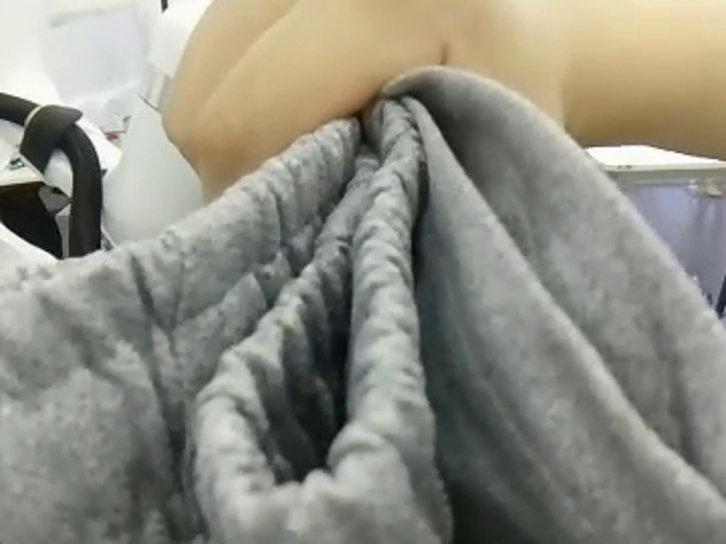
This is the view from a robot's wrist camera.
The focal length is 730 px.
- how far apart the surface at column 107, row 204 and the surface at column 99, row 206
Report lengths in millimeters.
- 5 mm
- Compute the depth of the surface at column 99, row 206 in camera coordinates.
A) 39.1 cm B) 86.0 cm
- A
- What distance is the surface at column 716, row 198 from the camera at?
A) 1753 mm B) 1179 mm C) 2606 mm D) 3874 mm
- D
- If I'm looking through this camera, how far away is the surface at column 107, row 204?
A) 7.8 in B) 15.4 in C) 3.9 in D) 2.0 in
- B
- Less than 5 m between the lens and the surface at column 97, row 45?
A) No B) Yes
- B
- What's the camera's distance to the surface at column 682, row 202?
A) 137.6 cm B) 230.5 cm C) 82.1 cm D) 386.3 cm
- D
